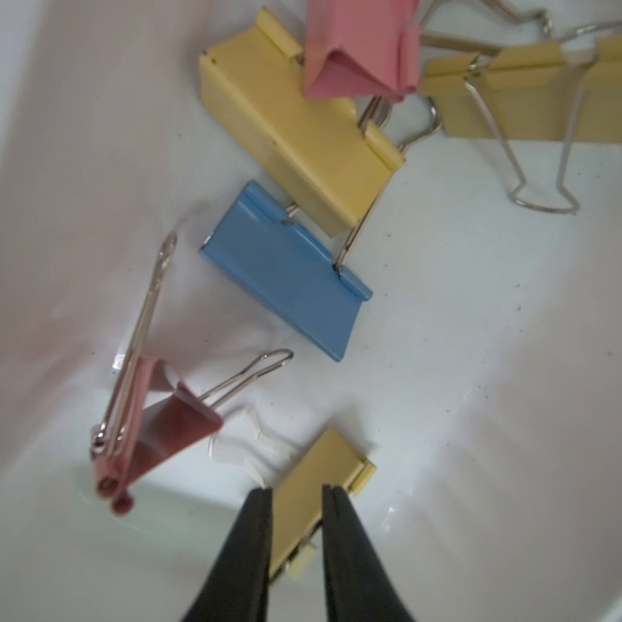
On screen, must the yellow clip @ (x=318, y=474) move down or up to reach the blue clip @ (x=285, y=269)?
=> Up.
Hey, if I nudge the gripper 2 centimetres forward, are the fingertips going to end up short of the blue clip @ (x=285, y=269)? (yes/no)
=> Yes.
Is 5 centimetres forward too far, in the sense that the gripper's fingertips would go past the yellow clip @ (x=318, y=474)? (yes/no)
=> Yes.
